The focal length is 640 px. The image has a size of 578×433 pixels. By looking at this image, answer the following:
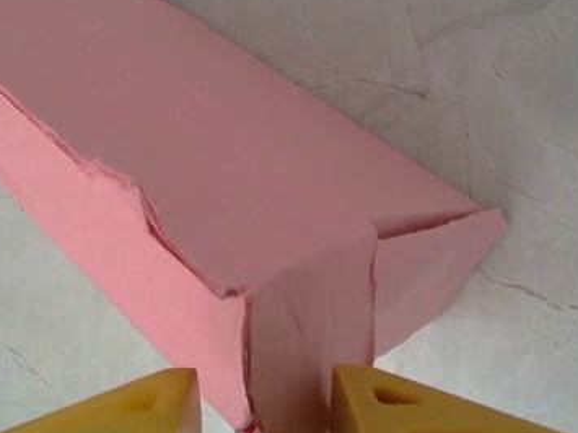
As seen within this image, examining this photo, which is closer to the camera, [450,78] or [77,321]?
[450,78]

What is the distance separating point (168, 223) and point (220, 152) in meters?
0.029

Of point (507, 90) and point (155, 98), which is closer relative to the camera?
point (155, 98)

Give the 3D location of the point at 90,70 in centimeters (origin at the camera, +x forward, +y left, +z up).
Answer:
(11.1, 3.5, 2.6)

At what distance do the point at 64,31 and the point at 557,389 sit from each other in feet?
0.533

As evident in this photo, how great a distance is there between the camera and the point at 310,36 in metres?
0.222

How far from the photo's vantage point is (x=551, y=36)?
18.6 cm

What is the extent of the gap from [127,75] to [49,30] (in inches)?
0.75

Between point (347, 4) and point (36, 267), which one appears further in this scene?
point (36, 267)

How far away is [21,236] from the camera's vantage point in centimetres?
29.5

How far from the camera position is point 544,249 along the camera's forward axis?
19.0cm

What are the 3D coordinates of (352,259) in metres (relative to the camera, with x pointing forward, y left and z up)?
(0.098, -0.009, -0.006)

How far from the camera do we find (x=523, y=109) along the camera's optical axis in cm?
19.1

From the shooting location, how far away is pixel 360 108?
0.703ft

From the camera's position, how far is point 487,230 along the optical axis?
180 mm

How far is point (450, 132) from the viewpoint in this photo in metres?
0.201

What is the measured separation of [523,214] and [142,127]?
0.429 feet

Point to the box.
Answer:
(148, 144)
